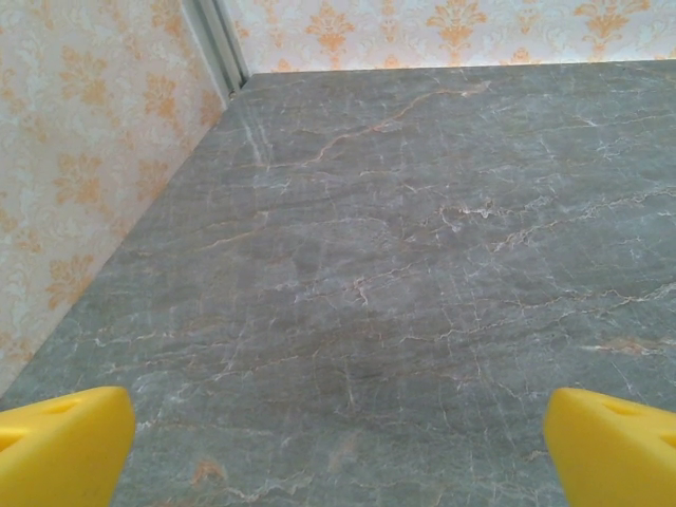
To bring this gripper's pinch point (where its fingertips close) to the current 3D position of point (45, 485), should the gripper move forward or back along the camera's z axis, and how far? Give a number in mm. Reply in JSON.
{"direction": "back", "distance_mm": 25}

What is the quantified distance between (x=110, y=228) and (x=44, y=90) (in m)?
0.14

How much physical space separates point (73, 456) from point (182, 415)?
7.51 inches

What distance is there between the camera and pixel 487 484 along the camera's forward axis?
19.7cm

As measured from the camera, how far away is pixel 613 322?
23.5 centimetres

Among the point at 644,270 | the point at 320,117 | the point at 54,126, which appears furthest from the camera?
the point at 320,117

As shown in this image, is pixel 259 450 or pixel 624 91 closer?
pixel 259 450

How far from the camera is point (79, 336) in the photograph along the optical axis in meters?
0.31

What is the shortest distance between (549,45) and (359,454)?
1.435 feet

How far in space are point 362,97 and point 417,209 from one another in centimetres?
18.3

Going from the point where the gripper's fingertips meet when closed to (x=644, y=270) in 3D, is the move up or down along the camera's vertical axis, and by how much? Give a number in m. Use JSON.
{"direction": "up", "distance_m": 0.025}

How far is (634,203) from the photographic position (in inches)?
11.19

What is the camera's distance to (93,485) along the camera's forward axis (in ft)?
0.27

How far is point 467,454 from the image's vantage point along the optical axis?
8.13 inches

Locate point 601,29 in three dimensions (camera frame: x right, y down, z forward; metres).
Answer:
(0.263, -0.220, 0.402)

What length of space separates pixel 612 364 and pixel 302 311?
0.18 m

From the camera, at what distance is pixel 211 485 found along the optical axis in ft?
0.73

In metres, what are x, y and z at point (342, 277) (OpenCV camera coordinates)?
(0.007, 0.016, 0.293)

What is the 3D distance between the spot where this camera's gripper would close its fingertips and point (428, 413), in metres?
0.15

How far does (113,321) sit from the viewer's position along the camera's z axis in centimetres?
31.0

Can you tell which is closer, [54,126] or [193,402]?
[193,402]

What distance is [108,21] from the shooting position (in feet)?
1.29

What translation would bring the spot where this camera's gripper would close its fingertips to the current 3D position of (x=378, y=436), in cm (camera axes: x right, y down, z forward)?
(2.3, 6.2, 12.7)

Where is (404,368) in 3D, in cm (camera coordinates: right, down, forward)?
(4.1, 6.6, 24.2)

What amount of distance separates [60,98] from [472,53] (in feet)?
1.35

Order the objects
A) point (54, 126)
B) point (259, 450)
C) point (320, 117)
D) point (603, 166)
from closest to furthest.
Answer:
1. point (259, 450)
2. point (603, 166)
3. point (54, 126)
4. point (320, 117)
